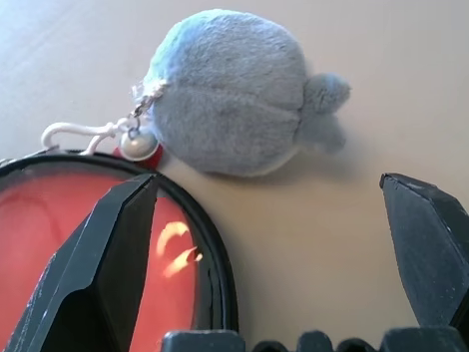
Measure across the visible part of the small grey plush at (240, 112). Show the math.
True size ≈ 7.8 cm
Edges: (234, 176), (251, 14)
Size in the image = sqrt((251 - 234)^2 + (176 - 14)^2) = 163 px
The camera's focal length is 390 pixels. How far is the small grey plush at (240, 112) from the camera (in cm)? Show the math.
Depth = focal length * true size / size in the image = 390 * 7.8 / 163 = 18.7 cm
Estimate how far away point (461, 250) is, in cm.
7.9
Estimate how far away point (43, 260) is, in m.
0.190
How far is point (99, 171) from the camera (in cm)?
20.7
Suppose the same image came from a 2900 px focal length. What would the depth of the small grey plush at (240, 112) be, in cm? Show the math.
Depth = focal length * true size / size in the image = 2900 * 7.8 / 163 = 138.8 cm
